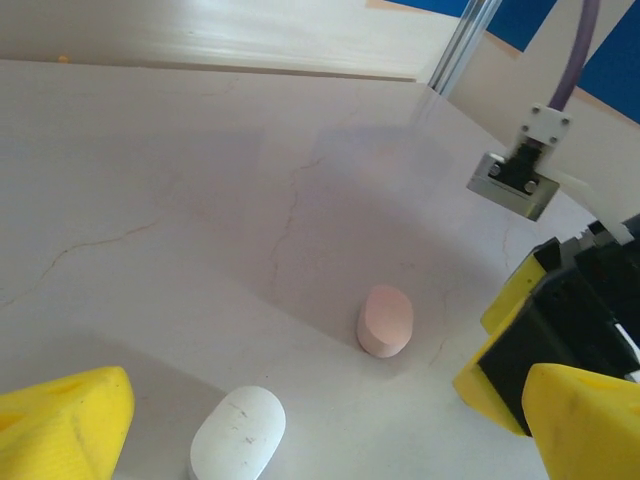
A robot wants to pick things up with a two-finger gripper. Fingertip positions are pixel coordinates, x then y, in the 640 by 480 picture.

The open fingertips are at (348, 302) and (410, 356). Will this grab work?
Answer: Yes

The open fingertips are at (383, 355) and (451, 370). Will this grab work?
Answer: No

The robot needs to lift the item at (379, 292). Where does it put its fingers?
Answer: [[342, 316], [415, 335]]

